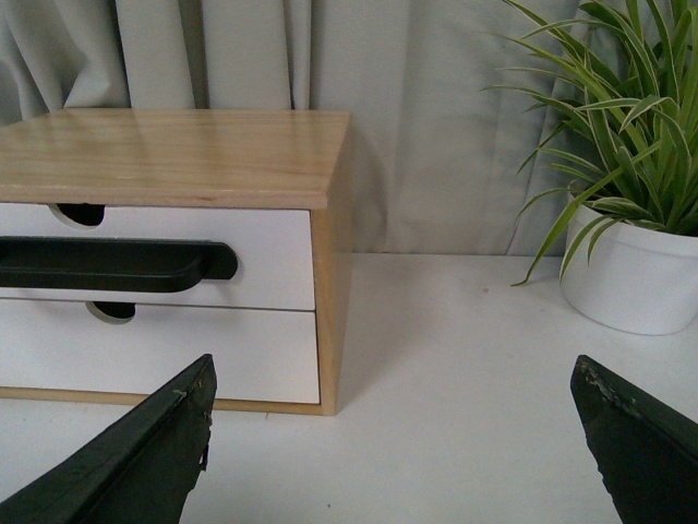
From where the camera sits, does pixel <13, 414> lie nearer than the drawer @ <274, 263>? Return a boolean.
false
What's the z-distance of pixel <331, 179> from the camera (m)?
The depth is 0.298 m.
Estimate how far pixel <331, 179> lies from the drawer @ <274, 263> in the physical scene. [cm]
Roughly 7.0 cm.
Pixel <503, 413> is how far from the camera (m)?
0.388 m or so.
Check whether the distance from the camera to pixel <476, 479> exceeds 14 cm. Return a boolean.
true
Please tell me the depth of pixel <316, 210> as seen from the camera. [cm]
Looks like 27.8 cm.
